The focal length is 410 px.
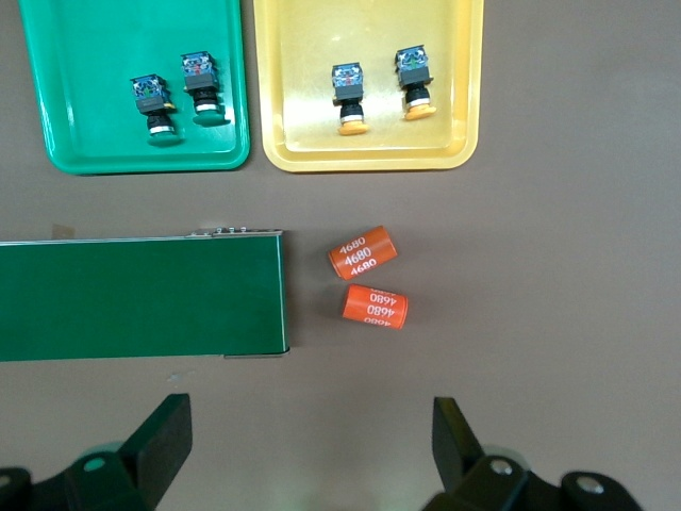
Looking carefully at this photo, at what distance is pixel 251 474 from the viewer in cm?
64.2

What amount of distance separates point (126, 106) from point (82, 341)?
301mm

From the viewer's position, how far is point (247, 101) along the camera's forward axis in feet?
1.701

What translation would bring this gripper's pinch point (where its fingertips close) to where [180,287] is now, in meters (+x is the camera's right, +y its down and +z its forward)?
(-0.187, -0.023, 0.336)

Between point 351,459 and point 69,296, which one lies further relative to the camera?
point 351,459

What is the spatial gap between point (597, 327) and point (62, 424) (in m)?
0.811

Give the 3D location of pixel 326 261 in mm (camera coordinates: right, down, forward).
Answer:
(-24, 5, 570)

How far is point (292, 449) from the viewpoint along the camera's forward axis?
2.077ft

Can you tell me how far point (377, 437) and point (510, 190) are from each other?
0.412 m

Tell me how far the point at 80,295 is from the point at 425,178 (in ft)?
1.501

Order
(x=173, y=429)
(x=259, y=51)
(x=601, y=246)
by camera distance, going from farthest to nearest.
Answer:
(x=601, y=246) > (x=259, y=51) > (x=173, y=429)

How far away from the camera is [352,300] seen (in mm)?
538

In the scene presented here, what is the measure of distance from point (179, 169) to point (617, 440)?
0.755m

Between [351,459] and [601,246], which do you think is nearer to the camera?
[601,246]

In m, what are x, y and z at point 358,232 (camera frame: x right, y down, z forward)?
(0.020, -0.034, 0.561)

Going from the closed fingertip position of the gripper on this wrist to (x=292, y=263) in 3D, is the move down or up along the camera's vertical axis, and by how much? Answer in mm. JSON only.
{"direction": "up", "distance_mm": 51}

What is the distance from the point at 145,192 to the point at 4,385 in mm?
369

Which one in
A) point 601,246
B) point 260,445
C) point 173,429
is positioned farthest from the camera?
point 260,445

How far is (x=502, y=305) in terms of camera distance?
584mm

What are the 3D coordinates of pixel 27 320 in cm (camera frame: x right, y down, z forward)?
(-39.1, 7.9, 50.4)

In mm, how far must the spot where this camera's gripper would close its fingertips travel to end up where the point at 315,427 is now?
503

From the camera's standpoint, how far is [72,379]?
603 mm

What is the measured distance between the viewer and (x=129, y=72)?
51.3 centimetres

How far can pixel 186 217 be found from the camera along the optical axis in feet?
1.815

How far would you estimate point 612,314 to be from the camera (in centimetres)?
58.8

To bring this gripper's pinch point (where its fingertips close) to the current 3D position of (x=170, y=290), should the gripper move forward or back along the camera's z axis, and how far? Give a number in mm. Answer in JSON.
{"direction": "forward", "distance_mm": 336}

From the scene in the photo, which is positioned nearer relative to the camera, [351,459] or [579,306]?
[579,306]
